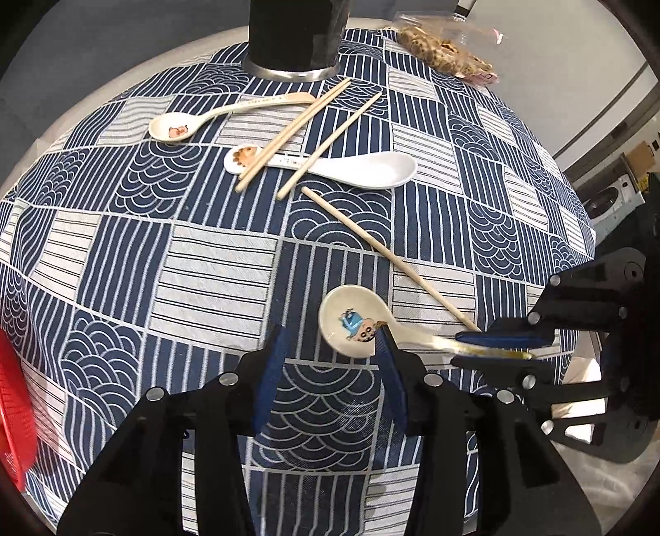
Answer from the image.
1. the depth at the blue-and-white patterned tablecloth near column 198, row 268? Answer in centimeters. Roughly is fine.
14
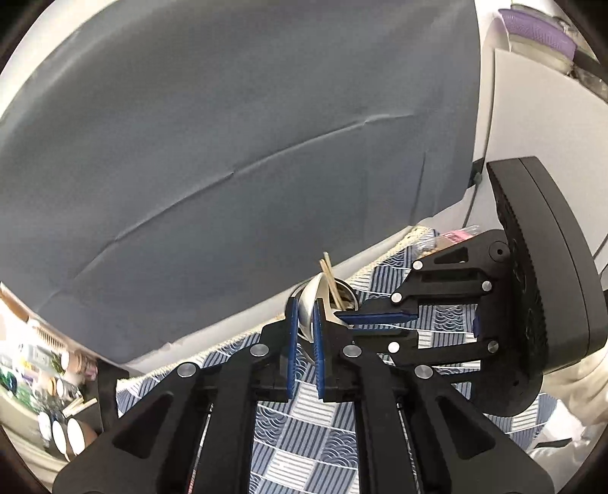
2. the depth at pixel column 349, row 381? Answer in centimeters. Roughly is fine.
7
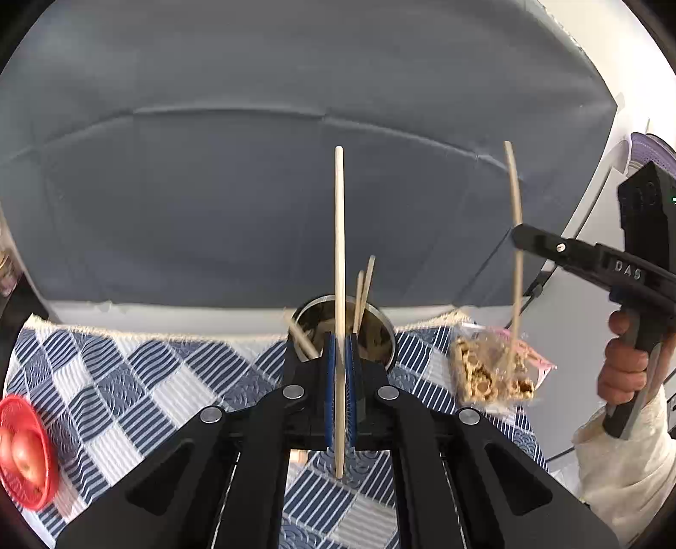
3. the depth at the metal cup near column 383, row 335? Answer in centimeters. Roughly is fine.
26
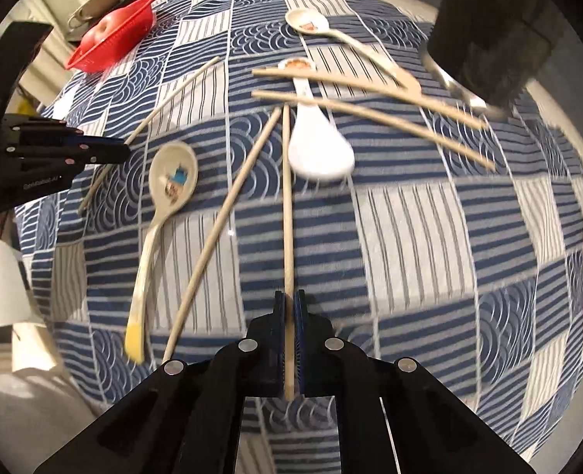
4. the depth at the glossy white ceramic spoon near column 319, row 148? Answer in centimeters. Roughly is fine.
12
